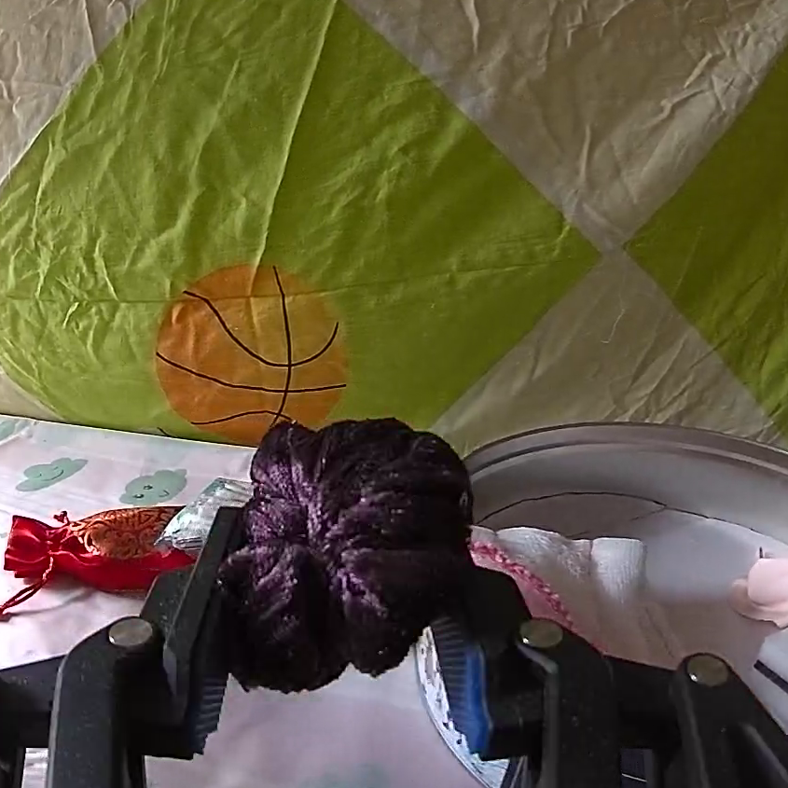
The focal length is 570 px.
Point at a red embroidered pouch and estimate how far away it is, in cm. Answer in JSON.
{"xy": [101, 546], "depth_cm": 27.6}
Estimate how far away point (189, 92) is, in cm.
35.3
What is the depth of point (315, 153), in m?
0.350
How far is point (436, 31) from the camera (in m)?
0.310
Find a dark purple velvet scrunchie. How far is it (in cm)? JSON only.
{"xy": [352, 555], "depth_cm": 8.9}
